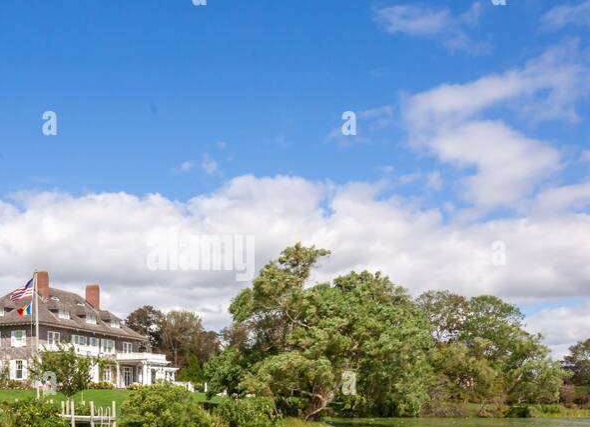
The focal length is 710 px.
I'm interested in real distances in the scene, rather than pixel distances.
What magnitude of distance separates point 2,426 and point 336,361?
19954 mm

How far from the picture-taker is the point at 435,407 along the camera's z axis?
63309 millimetres

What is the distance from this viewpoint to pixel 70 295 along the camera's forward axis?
76.7 meters

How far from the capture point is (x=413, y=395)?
46474mm

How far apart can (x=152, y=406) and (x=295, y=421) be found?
31.8ft

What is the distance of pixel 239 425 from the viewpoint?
3800cm

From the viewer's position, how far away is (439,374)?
69.7 metres

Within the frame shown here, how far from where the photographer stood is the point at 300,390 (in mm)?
42611

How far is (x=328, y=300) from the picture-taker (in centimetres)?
4358

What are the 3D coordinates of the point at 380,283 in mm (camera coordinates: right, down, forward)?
(5824, 4975, 50341)

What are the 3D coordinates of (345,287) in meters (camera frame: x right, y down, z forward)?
(3.23, 4.94, 47.17)

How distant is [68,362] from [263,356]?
12.6 meters

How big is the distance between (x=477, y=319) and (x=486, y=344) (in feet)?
12.9

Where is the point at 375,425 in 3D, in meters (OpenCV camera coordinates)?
(5.39, 14.29, 47.58)

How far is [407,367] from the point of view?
45005 millimetres

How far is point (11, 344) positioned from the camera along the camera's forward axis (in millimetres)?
63070
